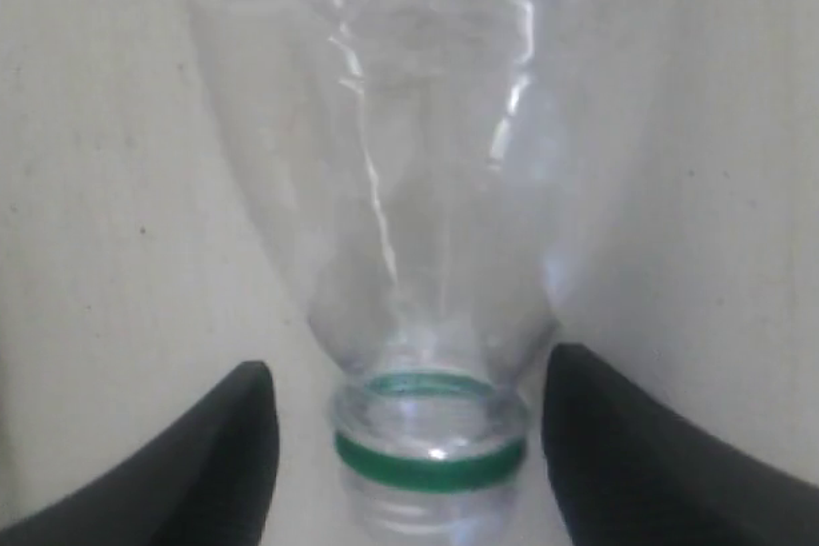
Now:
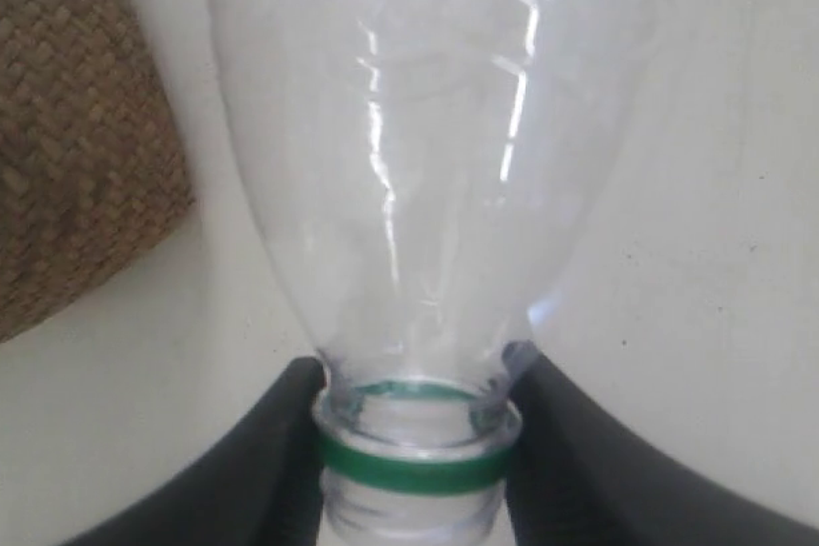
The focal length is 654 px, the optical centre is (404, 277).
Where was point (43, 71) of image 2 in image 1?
out of view
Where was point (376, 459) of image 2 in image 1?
moved
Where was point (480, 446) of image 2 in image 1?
moved
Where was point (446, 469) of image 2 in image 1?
moved
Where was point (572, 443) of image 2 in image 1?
on the gripper
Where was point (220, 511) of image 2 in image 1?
on the gripper
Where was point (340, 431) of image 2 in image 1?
moved
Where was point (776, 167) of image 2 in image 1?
out of view
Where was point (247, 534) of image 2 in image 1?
on the gripper
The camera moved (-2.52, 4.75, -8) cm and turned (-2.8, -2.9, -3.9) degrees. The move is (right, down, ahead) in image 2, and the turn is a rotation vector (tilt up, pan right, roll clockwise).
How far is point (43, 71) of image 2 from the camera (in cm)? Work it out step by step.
Match in image 1: out of view, so can't triangulate
Estimated depth ≈ 20.8 cm
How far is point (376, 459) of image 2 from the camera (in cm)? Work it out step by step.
Match in image 1: it moved, so can't triangulate
Estimated depth ≈ 10.9 cm
